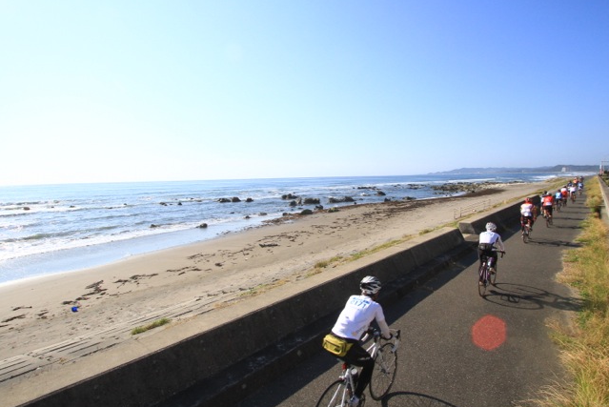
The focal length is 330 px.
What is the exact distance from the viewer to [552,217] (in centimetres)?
1839

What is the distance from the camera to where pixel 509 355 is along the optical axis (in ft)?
16.7

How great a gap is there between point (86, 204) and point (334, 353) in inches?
2879

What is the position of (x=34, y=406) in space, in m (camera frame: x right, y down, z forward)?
(-2.35, 1.77, 3.05)

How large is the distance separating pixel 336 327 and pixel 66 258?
22.3 m

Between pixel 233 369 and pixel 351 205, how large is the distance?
45.1m

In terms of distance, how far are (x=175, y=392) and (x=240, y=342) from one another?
3.31 feet

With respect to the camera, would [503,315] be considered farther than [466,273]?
No

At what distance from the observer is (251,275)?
1395 cm

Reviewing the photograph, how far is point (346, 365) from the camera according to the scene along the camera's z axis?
12.5 feet

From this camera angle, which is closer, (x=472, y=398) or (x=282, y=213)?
(x=472, y=398)

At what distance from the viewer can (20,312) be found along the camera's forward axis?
11.9 metres

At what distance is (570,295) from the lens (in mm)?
7429

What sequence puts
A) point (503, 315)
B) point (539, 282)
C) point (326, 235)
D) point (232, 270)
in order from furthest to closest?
point (326, 235) → point (232, 270) → point (539, 282) → point (503, 315)

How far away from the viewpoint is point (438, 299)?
24.3 feet

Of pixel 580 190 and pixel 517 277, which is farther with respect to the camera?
pixel 580 190

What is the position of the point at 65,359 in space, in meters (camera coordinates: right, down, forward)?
(-4.74, 3.11, 6.88)

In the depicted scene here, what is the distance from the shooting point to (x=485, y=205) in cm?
3608

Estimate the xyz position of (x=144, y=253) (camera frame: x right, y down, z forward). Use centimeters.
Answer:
(-980, 305, 2088)

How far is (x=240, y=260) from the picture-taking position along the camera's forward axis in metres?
17.5

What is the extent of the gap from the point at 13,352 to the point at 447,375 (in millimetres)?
10200

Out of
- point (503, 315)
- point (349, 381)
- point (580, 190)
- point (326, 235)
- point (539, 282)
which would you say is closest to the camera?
point (349, 381)

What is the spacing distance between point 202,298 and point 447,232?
8.73 metres
